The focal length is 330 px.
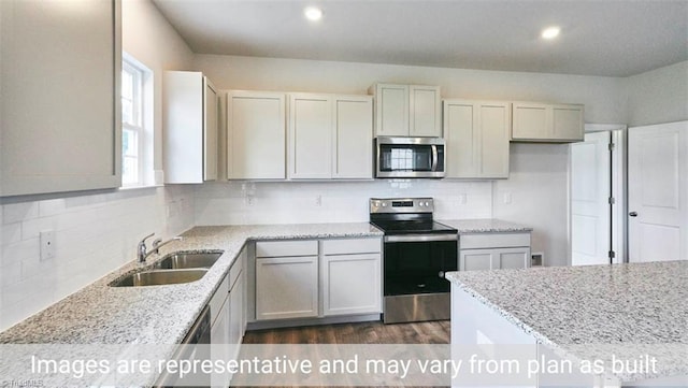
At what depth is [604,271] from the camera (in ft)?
5.25

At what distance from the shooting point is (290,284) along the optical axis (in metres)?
2.88

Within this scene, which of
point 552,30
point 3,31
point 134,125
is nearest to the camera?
point 3,31

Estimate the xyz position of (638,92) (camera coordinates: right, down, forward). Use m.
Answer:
(3.49, -1.20, 3.92)

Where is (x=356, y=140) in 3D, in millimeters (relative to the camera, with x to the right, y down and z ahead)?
(120, -522, 3205)

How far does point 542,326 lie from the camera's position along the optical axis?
3.28 ft

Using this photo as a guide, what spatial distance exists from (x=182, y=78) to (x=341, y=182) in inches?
68.1

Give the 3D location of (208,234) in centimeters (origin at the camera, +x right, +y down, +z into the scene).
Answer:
(-117, 35, 285)

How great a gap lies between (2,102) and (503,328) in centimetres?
158

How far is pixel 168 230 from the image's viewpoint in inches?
102

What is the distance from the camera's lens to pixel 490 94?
3768 mm

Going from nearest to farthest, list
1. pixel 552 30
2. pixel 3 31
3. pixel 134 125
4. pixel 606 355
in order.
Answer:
1. pixel 3 31
2. pixel 606 355
3. pixel 134 125
4. pixel 552 30

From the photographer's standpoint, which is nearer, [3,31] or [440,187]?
[3,31]

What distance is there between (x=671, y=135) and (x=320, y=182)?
150 inches

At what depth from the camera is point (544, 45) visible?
121 inches

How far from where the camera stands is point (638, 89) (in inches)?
154

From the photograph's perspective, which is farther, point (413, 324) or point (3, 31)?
point (413, 324)

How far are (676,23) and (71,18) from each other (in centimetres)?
396

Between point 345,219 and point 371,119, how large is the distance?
3.53 feet

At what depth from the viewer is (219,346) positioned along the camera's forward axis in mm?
1747

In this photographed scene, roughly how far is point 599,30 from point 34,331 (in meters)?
4.04

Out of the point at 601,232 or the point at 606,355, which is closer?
the point at 606,355

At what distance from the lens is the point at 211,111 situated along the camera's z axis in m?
2.77
